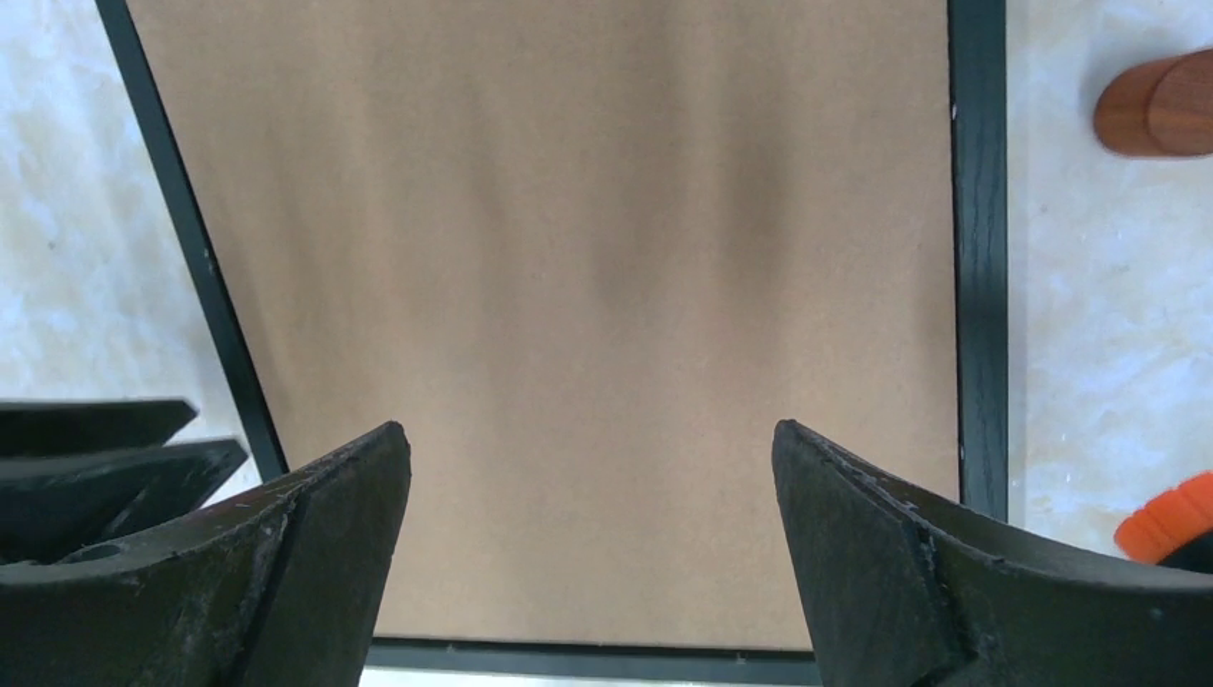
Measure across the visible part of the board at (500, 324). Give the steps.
True size ~ 32.0 cm
Edges: (241, 324), (953, 324)
Size in pixels = 953 - 241 = 712 px
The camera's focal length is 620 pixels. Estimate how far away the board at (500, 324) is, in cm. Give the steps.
Distance = focal length * true size / size in pixels = 620 * 32.0 / 712 = 27.9 cm
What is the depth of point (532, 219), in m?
0.256
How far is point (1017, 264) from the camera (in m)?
0.220
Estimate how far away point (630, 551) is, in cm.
29.2
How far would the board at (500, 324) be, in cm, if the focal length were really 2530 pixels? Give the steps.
Distance = focal length * true size / size in pixels = 2530 * 32.0 / 712 = 113.7 cm
